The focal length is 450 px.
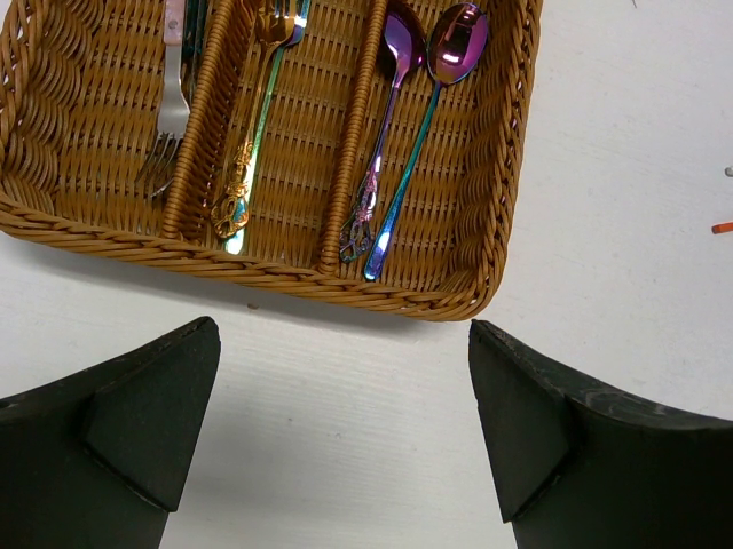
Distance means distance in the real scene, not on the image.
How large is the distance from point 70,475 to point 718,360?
1.483ft

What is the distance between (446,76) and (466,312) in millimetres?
175

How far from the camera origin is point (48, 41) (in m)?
0.249

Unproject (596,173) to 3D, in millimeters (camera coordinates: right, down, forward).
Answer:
(191, -85, 358)

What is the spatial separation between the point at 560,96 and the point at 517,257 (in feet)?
0.455

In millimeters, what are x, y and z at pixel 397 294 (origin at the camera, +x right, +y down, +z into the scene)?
(23, 9, 256)

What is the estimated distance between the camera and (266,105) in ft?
0.983

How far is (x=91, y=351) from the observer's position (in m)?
0.279

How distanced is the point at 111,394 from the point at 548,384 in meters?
0.086

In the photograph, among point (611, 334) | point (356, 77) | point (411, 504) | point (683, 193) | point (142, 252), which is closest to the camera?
point (142, 252)

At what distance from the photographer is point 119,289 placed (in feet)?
0.935

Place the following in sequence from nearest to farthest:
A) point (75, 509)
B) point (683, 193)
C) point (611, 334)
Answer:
point (75, 509)
point (611, 334)
point (683, 193)

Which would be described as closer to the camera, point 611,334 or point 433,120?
point 433,120

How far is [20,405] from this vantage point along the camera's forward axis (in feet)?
0.252

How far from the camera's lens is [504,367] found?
0.365 ft

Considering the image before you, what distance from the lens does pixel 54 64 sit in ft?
0.837

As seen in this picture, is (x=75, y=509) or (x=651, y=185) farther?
(x=651, y=185)

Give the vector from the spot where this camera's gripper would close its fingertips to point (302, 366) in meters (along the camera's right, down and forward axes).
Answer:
(-0.031, 0.042, 0.153)

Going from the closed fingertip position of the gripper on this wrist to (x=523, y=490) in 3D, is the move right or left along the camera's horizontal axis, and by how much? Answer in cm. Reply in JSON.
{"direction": "right", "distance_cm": 4.2}

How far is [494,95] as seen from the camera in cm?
30.4

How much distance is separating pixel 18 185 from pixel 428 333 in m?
0.262

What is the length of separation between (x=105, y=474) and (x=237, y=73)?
273 mm

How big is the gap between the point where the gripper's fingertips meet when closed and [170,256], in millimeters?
132

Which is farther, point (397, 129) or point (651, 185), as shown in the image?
point (651, 185)

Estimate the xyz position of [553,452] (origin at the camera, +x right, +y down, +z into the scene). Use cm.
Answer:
(3.7, 3.2, 8.3)

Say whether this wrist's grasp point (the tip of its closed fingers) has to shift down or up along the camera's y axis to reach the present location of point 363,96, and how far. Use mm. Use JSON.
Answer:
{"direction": "up", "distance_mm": 123}

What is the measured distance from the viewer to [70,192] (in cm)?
27.6
